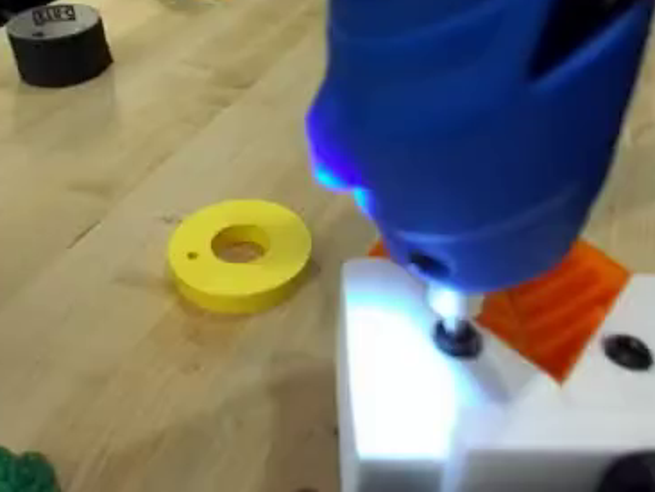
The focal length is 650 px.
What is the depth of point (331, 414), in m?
0.326
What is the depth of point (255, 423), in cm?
32.3
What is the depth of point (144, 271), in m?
0.411
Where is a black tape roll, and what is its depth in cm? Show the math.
Pixel: (61, 52)
Opposite edges: (16, 57), (102, 32)
Size in pixels = sqrt((102 - 16)**2 + (57 - 32)**2) = 90 px
Physical size ~ 8.0 cm
Distance from the camera = focal length * physical size / size in pixels = 650 * 8.0 / 90 = 57.8 cm
